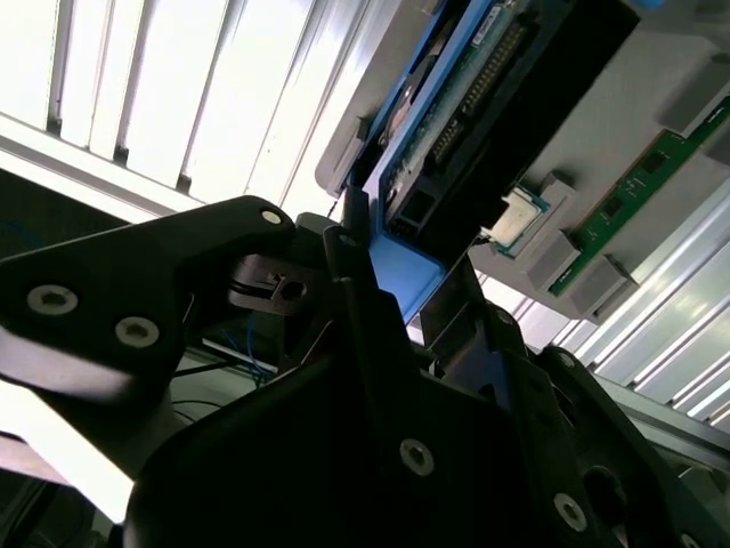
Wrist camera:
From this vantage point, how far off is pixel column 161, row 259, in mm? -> Around 82 mm.
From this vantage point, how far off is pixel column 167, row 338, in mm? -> Around 68 mm.
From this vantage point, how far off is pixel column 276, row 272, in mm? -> Around 104 mm.
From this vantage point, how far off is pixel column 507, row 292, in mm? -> Around 308 mm.
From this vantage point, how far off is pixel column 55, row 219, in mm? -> Around 1240 mm.
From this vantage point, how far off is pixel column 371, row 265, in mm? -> Around 109 mm.
